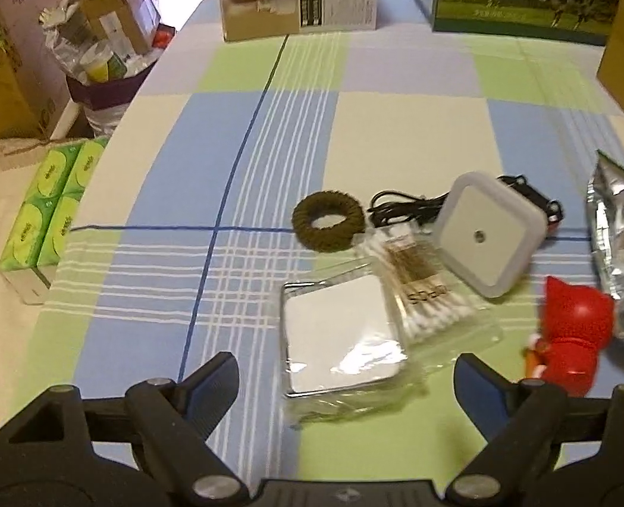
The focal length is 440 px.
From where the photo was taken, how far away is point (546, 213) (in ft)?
0.917

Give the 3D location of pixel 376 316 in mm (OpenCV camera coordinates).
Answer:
(32, 32, 220)

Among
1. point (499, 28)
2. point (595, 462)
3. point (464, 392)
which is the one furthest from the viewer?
point (499, 28)

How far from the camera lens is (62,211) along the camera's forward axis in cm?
58.4

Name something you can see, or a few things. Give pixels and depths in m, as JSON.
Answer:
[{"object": "red toy", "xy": [569, 344], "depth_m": 0.212}, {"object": "white square", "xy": [340, 344], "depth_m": 0.219}]

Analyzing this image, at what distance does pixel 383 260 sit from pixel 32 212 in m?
0.583

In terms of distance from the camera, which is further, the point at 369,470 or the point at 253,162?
the point at 253,162

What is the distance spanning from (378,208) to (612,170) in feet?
0.620

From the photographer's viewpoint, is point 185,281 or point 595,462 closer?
point 595,462

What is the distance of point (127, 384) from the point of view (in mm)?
244

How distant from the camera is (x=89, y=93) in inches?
35.75

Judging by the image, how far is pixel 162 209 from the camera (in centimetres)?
32.9

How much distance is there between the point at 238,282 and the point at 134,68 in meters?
0.840

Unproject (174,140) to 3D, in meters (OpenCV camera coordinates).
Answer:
(-0.124, -0.100, 0.376)

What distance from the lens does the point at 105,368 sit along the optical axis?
0.251 m

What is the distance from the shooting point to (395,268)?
259 mm

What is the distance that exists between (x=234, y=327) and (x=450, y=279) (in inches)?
5.27

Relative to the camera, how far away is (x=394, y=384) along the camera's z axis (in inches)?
8.21
